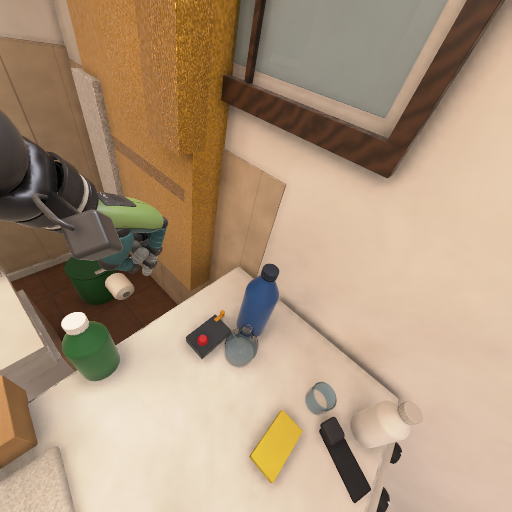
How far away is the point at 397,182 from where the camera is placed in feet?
1.63

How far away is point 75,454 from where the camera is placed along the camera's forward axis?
49.8 cm

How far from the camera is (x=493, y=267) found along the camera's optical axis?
453 mm

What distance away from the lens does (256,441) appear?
0.58 meters

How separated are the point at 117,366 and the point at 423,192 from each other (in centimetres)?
86.0

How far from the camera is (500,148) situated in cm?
38.2

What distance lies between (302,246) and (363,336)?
34.8 centimetres

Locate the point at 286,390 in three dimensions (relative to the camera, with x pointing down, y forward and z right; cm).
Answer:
(39.7, 67.9, 9.0)

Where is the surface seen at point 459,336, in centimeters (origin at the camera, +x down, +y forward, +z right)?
(19.2, 54.8, 48.6)

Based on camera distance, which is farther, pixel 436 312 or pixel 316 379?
pixel 316 379

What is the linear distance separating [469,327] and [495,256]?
184mm

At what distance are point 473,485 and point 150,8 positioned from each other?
5.091ft

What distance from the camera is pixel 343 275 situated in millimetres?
688

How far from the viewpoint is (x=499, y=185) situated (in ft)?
1.31

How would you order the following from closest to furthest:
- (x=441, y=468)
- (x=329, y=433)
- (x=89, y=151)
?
(x=329, y=433) < (x=441, y=468) < (x=89, y=151)

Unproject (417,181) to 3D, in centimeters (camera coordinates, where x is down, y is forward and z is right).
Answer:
(-15.4, 47.4, 33.3)

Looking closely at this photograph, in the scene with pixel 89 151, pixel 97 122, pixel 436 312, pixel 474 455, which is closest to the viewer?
pixel 436 312

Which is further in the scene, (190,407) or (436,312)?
(190,407)

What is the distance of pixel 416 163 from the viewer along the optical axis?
1.518 feet

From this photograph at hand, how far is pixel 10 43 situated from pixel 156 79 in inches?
44.77

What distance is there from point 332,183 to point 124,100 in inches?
31.33

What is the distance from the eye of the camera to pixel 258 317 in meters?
0.69

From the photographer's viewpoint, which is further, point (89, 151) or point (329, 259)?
point (89, 151)
